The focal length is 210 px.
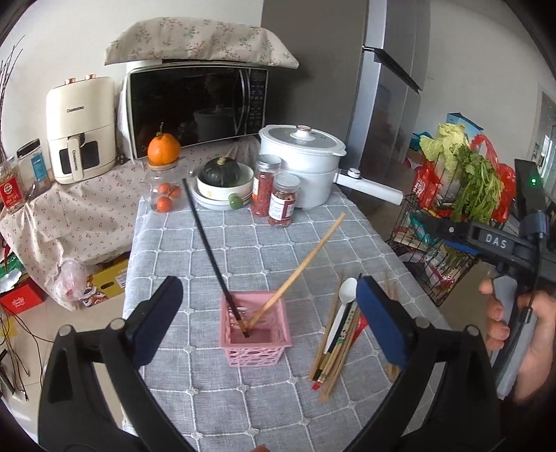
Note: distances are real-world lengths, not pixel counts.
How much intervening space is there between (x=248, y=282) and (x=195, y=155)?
0.453m

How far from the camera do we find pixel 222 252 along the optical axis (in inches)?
16.59

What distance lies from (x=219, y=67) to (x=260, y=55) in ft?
0.435

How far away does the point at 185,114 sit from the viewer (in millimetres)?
510

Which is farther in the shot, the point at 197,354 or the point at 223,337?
the point at 197,354

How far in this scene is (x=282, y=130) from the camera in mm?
563

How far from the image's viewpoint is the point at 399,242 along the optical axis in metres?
0.570

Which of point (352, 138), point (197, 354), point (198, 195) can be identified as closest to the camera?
point (197, 354)

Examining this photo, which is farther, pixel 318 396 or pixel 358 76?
pixel 358 76

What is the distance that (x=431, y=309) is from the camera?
319mm

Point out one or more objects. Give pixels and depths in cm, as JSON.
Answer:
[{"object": "pink lattice basket", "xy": [255, 332], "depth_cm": 29.3}, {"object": "white electric pot", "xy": [301, 163], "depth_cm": 47.7}, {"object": "white spoon", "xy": [342, 306], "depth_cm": 34.1}, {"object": "grey checked tablecloth", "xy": [243, 250], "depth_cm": 43.4}, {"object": "dark squash", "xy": [222, 177], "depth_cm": 50.0}, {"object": "microwave", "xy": [197, 104], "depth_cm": 51.6}]

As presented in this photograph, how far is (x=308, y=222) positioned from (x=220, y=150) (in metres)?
0.384

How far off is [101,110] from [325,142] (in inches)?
24.48

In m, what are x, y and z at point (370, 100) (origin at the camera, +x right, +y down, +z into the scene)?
(0.323, -0.374, 0.543)

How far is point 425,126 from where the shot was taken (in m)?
2.016

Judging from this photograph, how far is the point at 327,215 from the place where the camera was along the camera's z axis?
1.832ft

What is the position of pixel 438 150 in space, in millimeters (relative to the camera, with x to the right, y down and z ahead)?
(392, -159, 360)

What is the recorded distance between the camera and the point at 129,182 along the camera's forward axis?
0.530m
